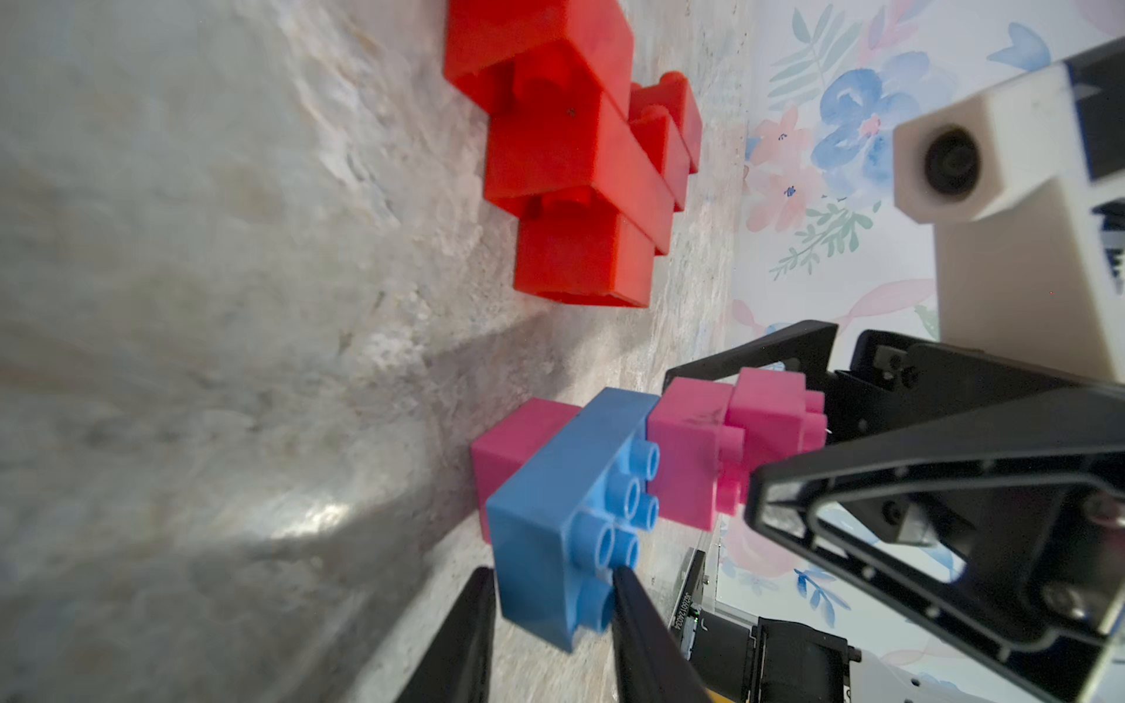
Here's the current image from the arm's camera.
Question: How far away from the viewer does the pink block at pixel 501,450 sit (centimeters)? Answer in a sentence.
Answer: In camera coordinates, the pink block at pixel 501,450 has a depth of 10.0 centimeters.

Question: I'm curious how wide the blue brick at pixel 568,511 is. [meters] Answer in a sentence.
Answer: To grasp the blue brick at pixel 568,511, the gripper must open about 0.033 meters.

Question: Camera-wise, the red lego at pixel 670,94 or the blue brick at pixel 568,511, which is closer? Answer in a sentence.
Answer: Of the red lego at pixel 670,94 and the blue brick at pixel 568,511, nearest the camera position is the blue brick.

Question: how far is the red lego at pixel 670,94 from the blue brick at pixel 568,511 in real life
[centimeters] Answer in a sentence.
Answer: The estimated distance from the red lego at pixel 670,94 to the blue brick at pixel 568,511 is 13.3 centimeters.

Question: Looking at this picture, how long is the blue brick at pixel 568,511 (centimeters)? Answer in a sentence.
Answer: The estimate for the length of the blue brick at pixel 568,511 is 6.5 centimeters.

